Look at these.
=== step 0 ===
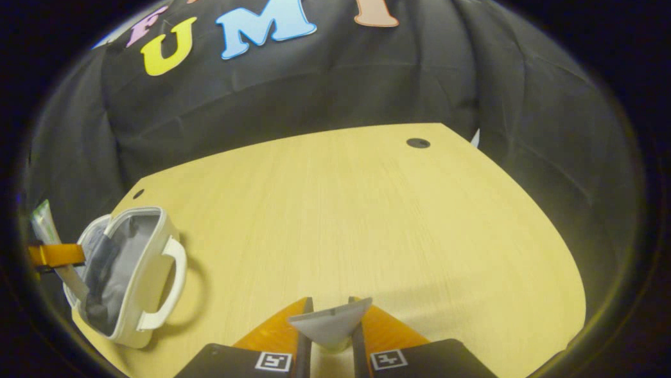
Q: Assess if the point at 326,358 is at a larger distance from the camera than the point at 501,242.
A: no
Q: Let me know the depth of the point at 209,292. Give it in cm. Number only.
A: 18.7
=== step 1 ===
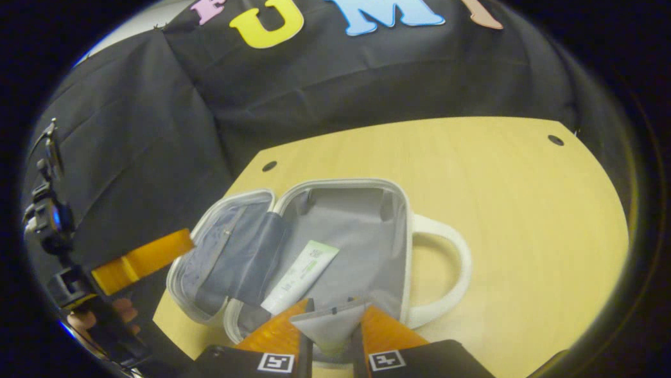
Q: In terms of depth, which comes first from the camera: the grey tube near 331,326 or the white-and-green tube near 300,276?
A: grey tube
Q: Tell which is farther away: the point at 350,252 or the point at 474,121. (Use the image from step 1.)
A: point at 474,121
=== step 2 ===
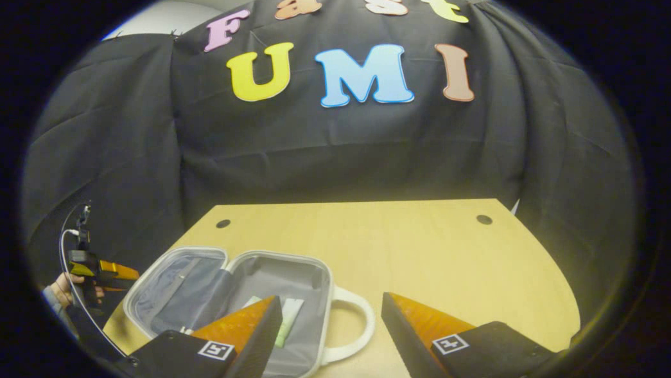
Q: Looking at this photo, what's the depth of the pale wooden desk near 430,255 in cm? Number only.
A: 40.2
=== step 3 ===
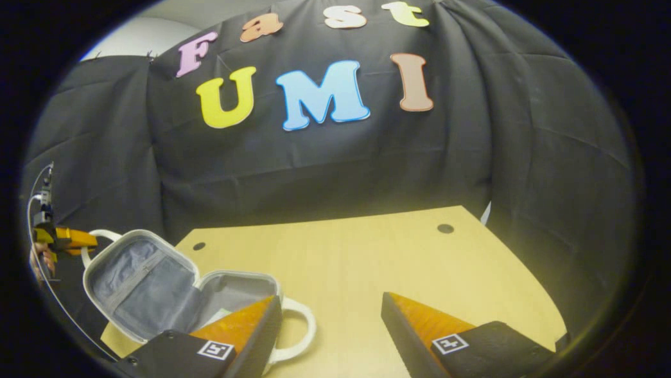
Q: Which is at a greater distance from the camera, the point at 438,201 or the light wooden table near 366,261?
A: point at 438,201
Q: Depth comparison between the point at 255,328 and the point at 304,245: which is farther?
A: point at 304,245
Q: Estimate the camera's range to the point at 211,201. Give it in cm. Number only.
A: 82.8
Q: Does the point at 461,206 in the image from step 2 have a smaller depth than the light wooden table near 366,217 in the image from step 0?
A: no
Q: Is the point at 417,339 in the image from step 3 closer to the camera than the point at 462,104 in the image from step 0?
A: yes
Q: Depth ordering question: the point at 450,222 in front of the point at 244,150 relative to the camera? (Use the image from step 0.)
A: yes
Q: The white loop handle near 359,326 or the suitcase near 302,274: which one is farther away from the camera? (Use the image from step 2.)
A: suitcase
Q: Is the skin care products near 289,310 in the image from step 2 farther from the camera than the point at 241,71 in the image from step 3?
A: no
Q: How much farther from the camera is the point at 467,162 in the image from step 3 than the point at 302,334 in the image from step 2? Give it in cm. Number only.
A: 47.4
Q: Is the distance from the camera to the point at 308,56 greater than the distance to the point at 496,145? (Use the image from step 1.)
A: yes
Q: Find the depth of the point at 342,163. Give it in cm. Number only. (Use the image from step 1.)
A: 48.6
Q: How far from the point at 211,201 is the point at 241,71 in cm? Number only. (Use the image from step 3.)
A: 68.7
